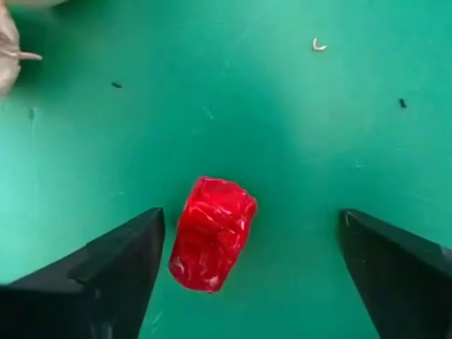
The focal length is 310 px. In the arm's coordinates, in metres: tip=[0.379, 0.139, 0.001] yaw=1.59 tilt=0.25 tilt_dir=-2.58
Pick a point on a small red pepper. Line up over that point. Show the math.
Small red pepper: pixel (211, 234)
Going straight down, the gripper lands at: (251, 222)
Error right in the picture ~ -0.011 m
Error up in the picture ~ 0.003 m
Picture right, in the arm's axes = (cos(yaw), sin(yaw)) = (cos(1.59), sin(1.59)) = (-0.019, 1.000)
Picture up, in the arm's axes = (-sin(yaw), cos(yaw)) = (-1.000, -0.019)
Move = error right * picture right + error up * picture up = -0.011 * (-0.019, 1.000) + 0.003 * (-1.000, -0.019) = (-0.003, -0.011) m
New position = tip + move = (0.379, 0.139) + (-0.003, -0.011) = (0.376, 0.128) m
Distance to move = sqrt((-0.003)**2 + (-0.011)**2) = 0.011 m
Lined up already (within 0.02 m)? 0.011 < 0.02, so yes
